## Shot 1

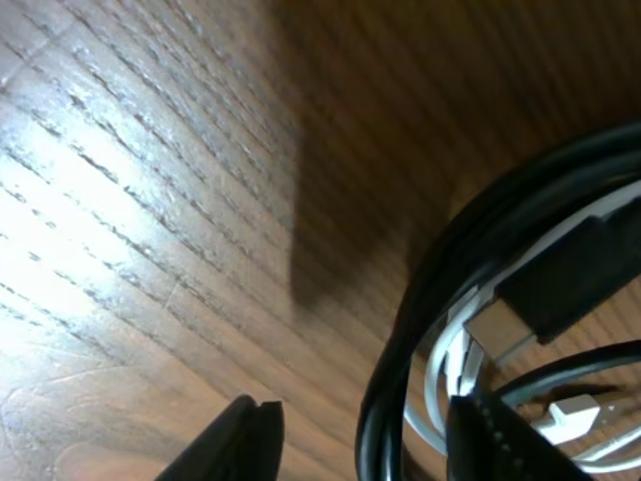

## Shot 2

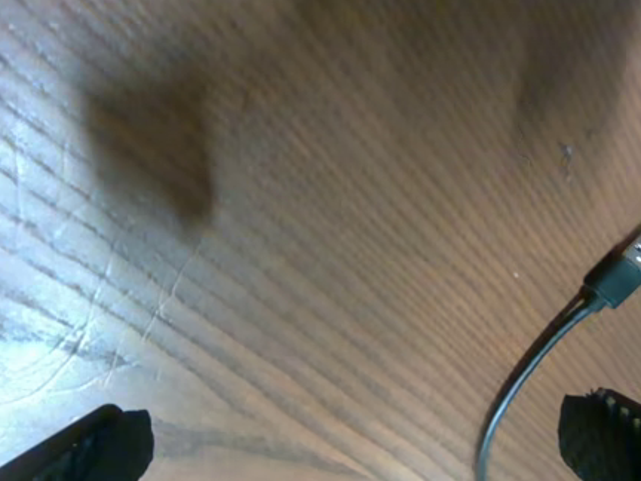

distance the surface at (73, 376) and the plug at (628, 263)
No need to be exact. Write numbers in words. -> twenty centimetres
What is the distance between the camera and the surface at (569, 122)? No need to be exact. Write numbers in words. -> fifteen centimetres
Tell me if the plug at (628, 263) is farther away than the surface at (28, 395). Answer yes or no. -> yes
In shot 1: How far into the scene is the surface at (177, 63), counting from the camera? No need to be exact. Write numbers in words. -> eight centimetres
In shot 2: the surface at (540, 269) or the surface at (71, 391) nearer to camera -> the surface at (71, 391)
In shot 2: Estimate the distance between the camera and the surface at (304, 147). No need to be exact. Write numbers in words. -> thirteen centimetres
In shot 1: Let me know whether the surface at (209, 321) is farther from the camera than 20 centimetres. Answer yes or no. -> no
